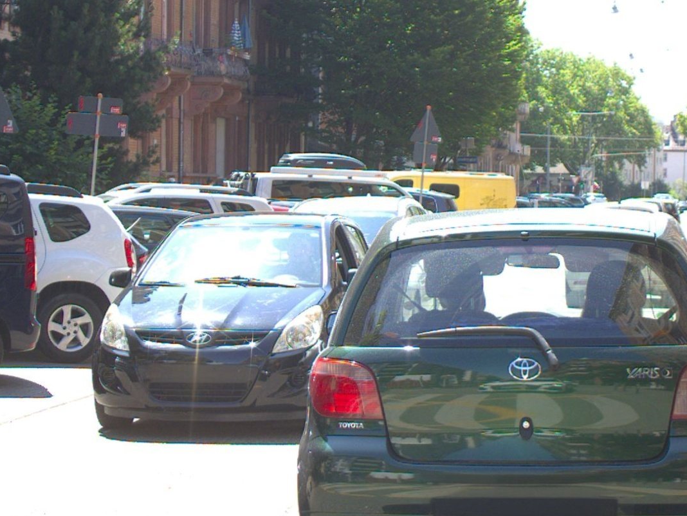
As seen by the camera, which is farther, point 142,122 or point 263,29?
point 263,29

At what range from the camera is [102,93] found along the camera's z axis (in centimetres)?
4341

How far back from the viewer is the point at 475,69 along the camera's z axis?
71135 mm

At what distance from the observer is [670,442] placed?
729 cm

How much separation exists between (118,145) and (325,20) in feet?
102

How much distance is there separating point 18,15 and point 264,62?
2340 centimetres

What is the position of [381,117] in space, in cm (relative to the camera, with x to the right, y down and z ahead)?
(124, -462, 7308)

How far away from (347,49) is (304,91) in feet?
6.53

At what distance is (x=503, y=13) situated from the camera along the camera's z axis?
236 ft

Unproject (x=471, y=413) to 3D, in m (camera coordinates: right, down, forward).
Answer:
(0.42, 0.51, 7.34)

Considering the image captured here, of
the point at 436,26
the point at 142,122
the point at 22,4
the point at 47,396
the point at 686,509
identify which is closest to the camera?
the point at 686,509

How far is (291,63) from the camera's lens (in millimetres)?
76422

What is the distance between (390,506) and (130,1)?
3739cm

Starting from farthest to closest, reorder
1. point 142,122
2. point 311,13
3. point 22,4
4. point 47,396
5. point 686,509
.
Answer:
point 311,13
point 22,4
point 142,122
point 47,396
point 686,509

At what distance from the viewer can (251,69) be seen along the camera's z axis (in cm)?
6830

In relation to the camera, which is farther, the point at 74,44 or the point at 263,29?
the point at 263,29

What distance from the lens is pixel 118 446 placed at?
14459 mm

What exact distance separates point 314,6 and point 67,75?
109 feet

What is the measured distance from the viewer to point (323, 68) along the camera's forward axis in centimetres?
7268

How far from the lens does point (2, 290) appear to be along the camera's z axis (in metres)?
16.2

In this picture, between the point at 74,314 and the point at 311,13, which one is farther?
the point at 311,13

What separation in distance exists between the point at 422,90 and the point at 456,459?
219ft

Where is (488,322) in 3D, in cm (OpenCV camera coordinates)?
(58, 26, 882)
